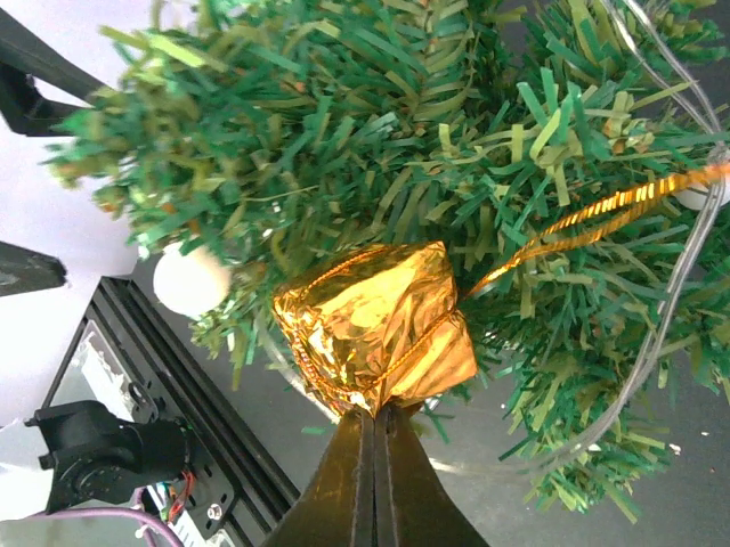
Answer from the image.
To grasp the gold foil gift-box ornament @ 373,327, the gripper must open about 3.7 centimeters.
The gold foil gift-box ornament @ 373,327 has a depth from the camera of 8.9 centimeters.
